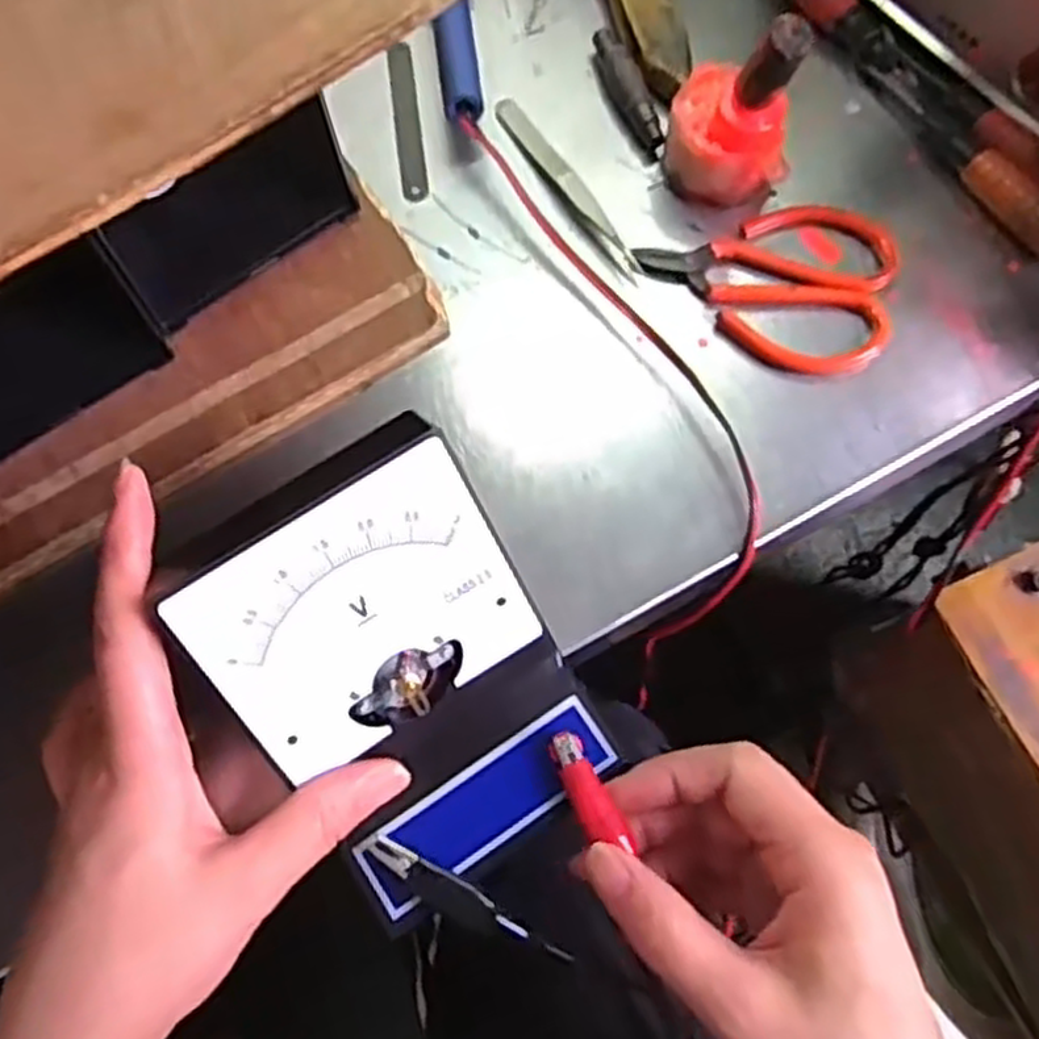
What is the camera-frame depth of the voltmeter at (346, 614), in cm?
28.2
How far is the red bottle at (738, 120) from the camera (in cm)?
37.3
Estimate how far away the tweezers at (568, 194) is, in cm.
40.7
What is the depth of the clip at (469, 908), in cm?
28.3
